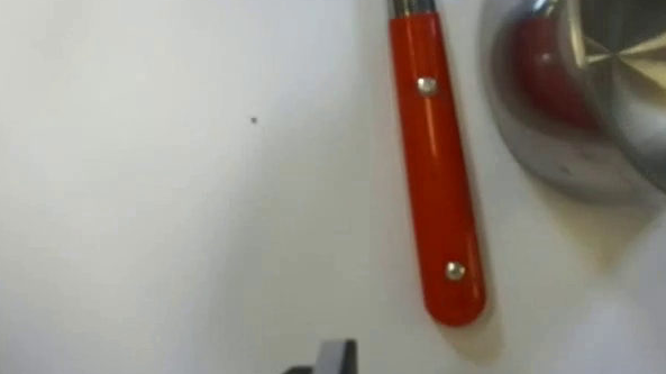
With the gripper opened to 3.9 cm, will the red handle near (437, 169) fit between the fingers? Yes.
Tell me the distance between the camera and the red handle near (437, 169). 22 cm.
Guess the length of the red handle near (437, 169). 9 cm.
